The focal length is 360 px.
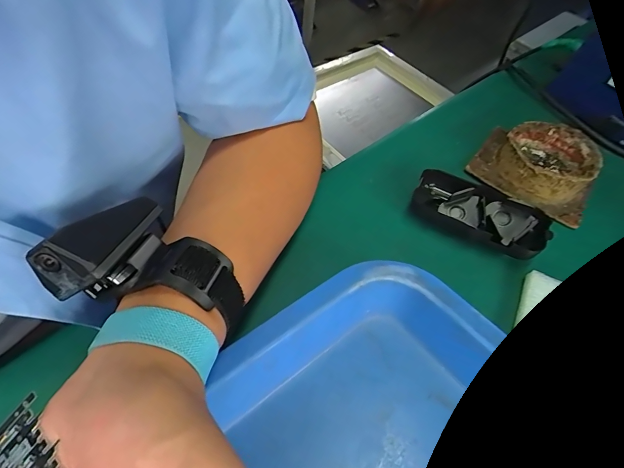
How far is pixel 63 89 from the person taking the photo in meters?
0.167

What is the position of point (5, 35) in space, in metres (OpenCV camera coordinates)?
(-0.121, -0.079, 0.141)

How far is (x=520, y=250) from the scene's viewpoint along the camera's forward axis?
0.920 ft

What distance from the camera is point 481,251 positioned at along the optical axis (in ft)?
0.984

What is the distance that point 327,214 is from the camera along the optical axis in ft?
1.089

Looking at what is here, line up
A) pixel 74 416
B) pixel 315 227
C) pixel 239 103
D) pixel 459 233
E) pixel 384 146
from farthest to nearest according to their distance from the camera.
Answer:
1. pixel 384 146
2. pixel 315 227
3. pixel 459 233
4. pixel 239 103
5. pixel 74 416

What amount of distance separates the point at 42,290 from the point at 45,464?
0.282 ft

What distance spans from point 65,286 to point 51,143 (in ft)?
0.238

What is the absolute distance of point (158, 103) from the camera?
21.7cm

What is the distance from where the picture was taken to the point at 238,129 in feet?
0.853

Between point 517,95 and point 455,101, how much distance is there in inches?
4.03

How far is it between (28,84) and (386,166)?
281 mm

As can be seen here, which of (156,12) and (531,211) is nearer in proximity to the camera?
(156,12)

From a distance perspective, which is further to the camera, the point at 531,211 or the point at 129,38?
the point at 531,211

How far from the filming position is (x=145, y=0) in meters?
0.163

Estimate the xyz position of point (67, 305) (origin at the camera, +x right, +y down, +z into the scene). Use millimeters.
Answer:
(-135, 40, 198)

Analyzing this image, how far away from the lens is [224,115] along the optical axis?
0.802 ft

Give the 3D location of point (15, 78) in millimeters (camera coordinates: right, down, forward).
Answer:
(-127, -67, 154)

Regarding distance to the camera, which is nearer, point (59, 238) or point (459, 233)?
point (59, 238)

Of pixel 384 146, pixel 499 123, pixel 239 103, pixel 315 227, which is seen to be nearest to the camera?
pixel 239 103

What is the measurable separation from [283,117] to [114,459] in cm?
22.6

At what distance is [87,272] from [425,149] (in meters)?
0.324

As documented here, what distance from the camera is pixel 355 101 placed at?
2.748 ft
